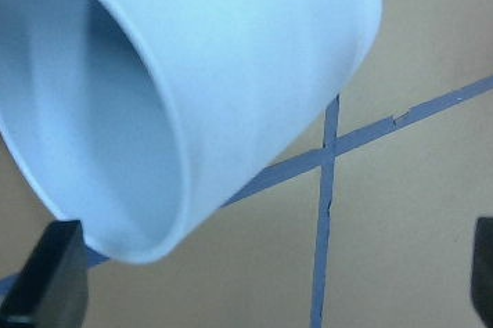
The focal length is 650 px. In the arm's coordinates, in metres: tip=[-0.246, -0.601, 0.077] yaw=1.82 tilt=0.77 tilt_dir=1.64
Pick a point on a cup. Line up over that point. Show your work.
Cup: at (157, 58)
Going straight down, the gripper lands at: (157, 164)
Error right in the image ≈ -0.028 m
Error up in the image ≈ 0.049 m
Image right, in the arm's axes = (cos(yaw), sin(yaw)) = (cos(1.82), sin(1.82)) = (-0.247, 0.969)
Image up, in the arm's axes = (-sin(yaw), cos(yaw)) = (-0.969, -0.247)
Move = error right · image right + error up · image up = -0.028 · (-0.247, 0.969) + 0.049 · (-0.969, -0.247) = (-0.041, -0.039) m
Target = tip + move = (-0.246, -0.601) + (-0.041, -0.039) = (-0.287, -0.640) m
Length of the move = √((-0.041)² + (-0.039)²) = 0.057 m
Already lined up (within 0.02 m)? 0.057 ≥ 0.02, so no
